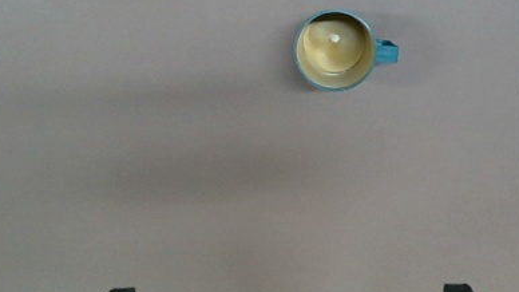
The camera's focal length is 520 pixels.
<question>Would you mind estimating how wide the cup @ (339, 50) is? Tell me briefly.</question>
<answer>0.091 m wide.</answer>
